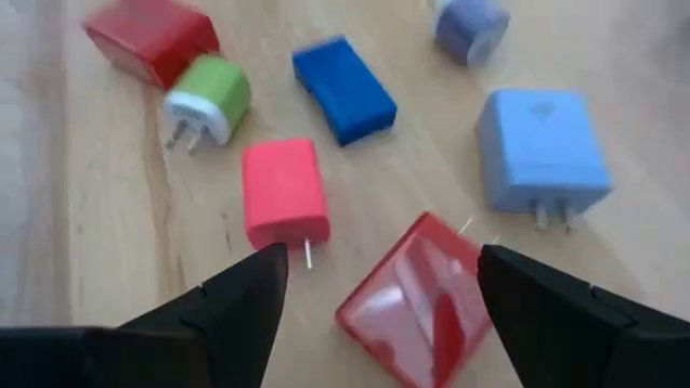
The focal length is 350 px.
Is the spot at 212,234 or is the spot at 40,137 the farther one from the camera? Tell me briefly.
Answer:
The spot at 40,137, I'd say.
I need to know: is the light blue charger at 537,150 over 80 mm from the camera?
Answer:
yes
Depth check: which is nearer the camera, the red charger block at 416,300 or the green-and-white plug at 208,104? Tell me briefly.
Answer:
The red charger block is closest.
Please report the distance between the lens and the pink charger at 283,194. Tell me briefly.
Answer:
The camera is 136 mm from the pink charger at 283,194.
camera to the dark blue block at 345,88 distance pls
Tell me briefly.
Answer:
Roughly 184 mm from the viewpoint.
